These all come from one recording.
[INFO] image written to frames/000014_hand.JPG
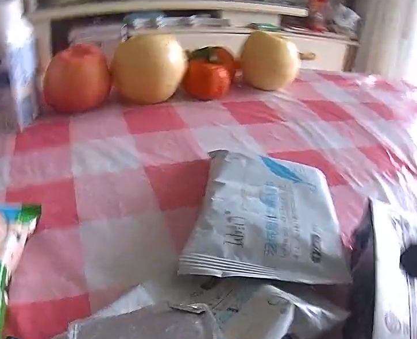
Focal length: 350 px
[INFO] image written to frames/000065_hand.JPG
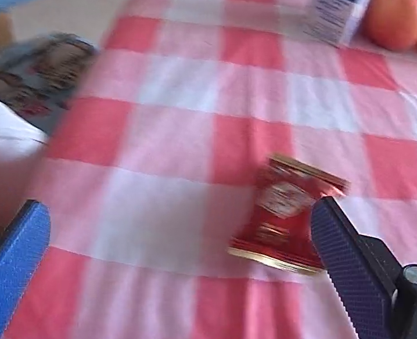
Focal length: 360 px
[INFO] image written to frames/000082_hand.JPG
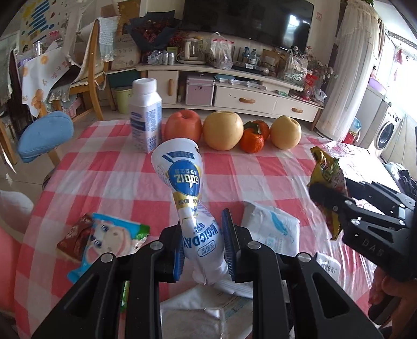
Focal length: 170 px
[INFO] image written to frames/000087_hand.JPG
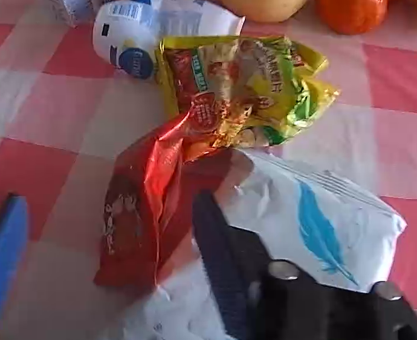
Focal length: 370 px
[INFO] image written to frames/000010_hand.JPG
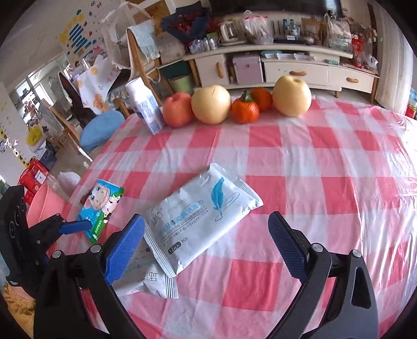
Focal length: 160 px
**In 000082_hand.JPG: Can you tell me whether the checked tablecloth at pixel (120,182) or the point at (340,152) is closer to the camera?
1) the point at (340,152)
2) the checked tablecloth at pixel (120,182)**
2)

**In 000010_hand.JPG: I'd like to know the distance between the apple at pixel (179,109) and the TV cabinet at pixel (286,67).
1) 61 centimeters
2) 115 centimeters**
2)

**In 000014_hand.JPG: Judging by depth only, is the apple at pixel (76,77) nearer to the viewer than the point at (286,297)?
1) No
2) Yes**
1)

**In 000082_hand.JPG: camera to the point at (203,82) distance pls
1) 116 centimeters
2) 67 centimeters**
1)

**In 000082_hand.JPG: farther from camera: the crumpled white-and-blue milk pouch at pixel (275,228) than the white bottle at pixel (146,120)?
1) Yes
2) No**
2)

